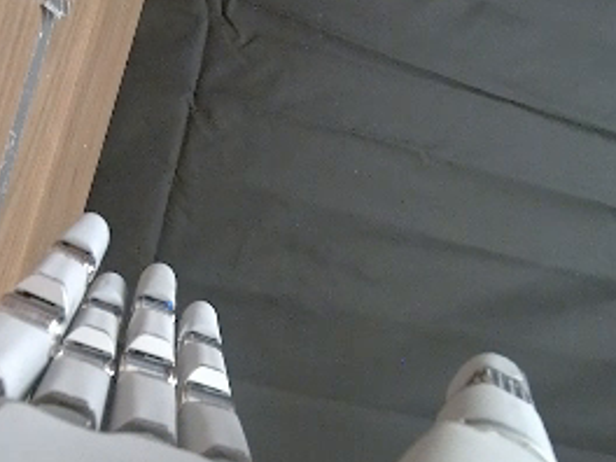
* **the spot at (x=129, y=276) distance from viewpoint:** 0.559 m
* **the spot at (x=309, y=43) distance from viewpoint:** 0.643 m
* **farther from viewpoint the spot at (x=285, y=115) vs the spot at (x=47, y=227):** The spot at (x=285, y=115)
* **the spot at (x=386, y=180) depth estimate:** 0.656 m
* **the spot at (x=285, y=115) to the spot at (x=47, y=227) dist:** 0.309 m
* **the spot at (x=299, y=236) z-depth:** 0.620 m
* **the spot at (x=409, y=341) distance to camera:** 0.648 m
